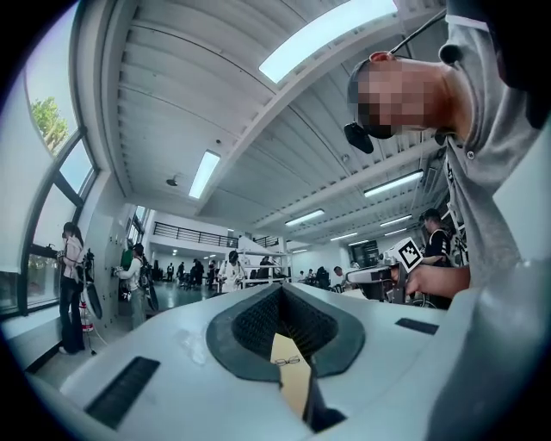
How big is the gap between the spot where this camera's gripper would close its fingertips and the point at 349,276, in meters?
0.229

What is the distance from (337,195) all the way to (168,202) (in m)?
4.176

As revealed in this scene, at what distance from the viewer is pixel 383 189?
207.4cm

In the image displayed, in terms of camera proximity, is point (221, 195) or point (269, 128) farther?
point (221, 195)

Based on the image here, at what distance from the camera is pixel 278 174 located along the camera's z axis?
7.486 ft

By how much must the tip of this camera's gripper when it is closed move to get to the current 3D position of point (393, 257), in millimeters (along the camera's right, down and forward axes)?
(260, 37, 133)

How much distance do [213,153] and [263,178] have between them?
3.688 ft

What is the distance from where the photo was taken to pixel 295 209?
10.689ft

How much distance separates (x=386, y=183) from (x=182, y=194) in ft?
13.870

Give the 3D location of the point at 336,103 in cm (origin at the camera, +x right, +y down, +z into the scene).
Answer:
(65.6, -133.7, 113.0)

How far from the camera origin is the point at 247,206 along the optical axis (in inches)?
131.04

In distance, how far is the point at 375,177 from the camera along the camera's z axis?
205.5 cm

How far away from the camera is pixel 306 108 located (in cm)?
120.9

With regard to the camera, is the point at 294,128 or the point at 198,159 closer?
the point at 294,128

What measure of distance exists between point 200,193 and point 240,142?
1165mm

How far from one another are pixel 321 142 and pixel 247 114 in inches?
41.85

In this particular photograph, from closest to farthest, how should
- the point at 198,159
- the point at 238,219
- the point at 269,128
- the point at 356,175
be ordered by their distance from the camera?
the point at 269,128
the point at 198,159
the point at 356,175
the point at 238,219

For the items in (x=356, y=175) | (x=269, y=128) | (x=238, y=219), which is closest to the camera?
(x=269, y=128)

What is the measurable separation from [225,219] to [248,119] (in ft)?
10.173

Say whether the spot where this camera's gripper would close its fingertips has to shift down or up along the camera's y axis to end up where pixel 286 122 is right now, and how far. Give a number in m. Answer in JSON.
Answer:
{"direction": "up", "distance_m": 1.253}

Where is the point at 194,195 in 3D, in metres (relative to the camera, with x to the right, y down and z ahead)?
(-1.515, -0.427, 2.069)

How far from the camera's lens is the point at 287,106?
3.909ft

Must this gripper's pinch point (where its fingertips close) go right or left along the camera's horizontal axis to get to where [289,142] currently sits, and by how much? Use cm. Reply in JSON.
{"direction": "right", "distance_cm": 14.1}

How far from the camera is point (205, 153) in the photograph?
130.9cm

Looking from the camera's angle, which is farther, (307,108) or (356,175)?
(356,175)

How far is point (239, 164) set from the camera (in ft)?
6.584

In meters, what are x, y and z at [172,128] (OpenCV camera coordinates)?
(-1.387, -1.190, 1.207)
